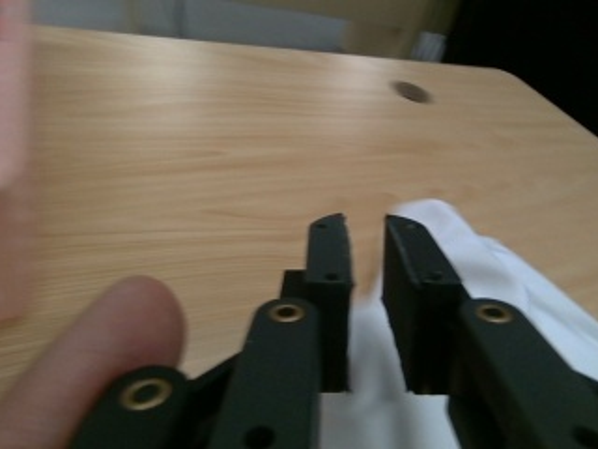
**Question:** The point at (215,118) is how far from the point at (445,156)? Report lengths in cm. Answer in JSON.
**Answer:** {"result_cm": 21}

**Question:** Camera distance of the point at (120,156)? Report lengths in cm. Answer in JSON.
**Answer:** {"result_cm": 27}

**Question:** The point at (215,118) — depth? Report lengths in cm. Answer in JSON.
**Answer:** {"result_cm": 33}

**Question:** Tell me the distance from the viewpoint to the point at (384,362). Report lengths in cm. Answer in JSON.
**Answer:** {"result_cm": 20}

